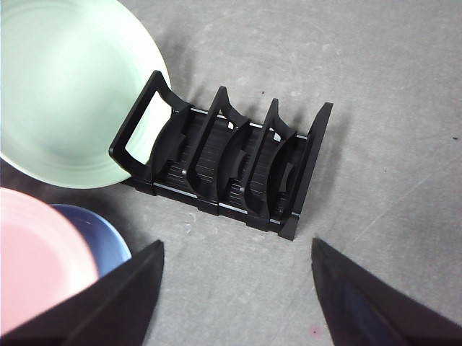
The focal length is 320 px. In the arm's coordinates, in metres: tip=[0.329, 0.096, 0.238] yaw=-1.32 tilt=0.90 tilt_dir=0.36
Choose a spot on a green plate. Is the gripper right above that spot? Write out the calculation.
Green plate: at (79, 58)
Going straight down, the gripper lands at: (266, 315)
Offset right in the picture ≈ -0.177 m
Offset up in the picture ≈ 0.233 m
Picture right, in the arm's axes = (cos(yaw), sin(yaw)) = (cos(-1.32), sin(-1.32)) = (0.248, -0.969)
Picture up, in the arm's axes = (-sin(yaw), cos(yaw)) = (0.969, 0.248)
Move = offset right * picture right + offset up * picture up = -0.177 * (0.248, -0.969) + 0.233 * (0.969, 0.248) = (0.182, 0.229) m
New position = tip + move = (0.329, 0.096) + (0.182, 0.229) = (0.511, 0.325) m
Length of the move = sqrt(0.182^2 + 0.229^2) = 0.293 m
Lined up (within 0.02 m)? 0.293 >= 0.02, so no
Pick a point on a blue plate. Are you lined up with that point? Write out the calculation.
Blue plate: at (108, 246)
Going straight down, the gripper lands at: (266, 315)
Offset right in the picture ≈ -0.155 m
Offset up in the picture ≈ 0.061 m
Picture right, in the arm's axes = (cos(yaw), sin(yaw)) = (cos(-1.32), sin(-1.32)) = (0.248, -0.969)
Picture up, in the arm's axes = (-sin(yaw), cos(yaw)) = (0.969, 0.248)
Move = offset right * picture right + offset up * picture up = -0.155 * (0.248, -0.969) + 0.061 * (0.969, 0.248) = (0.021, 0.165) m
New position = tip + move = (0.329, 0.096) + (0.021, 0.165) = (0.350, 0.261) m
Length of the move = sqrt(0.021^2 + 0.165^2) = 0.166 m
Lined up (within 0.02 m)? 0.166 >= 0.02, so no
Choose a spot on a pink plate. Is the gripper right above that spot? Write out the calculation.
Pink plate: at (48, 264)
Going straight down, the gripper lands at: (266, 315)
Offset right in the picture ≈ -0.200 m
Offset up in the picture ≈ 0.040 m
Picture right, in the arm's axes = (cos(yaw), sin(yaw)) = (cos(-1.32), sin(-1.32)) = (0.248, -0.969)
Picture up, in the arm's axes = (-sin(yaw), cos(yaw)) = (0.969, 0.248)
Move = offset right * picture right + offset up * picture up = -0.200 * (0.248, -0.969) + 0.040 * (0.969, 0.248) = (-0.011, 0.204) m
New position = tip + move = (0.329, 0.096) + (-0.011, 0.204) = (0.318, 0.300) m
Length of the move = sqrt((-0.011)^2 + 0.204^2) = 0.204 m
Lined up (within 0.02 m)? 0.204 >= 0.02, so no
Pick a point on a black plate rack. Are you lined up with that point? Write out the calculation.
Black plate rack: at (236, 169)
Going straight down, the gripper lands at: (266, 315)
Offset right in the picture ≈ -0.026 m
Offset up in the picture ≈ 0.142 m
Picture right, in the arm's axes = (cos(yaw), sin(yaw)) = (cos(-1.32), sin(-1.32)) = (0.248, -0.969)
Picture up, in the arm's axes = (-sin(yaw), cos(yaw)) = (0.969, 0.248)
Move = offset right * picture right + offset up * picture up = -0.026 * (0.248, -0.969) + 0.142 * (0.969, 0.248) = (0.131, 0.060) m
New position = tip + move = (0.329, 0.096) + (0.131, 0.060) = (0.460, 0.156) m
Length of the move = sqrt(0.131^2 + 0.060^2) = 0.144 m
Lined up (within 0.02 m)? 0.144 >= 0.02, so no
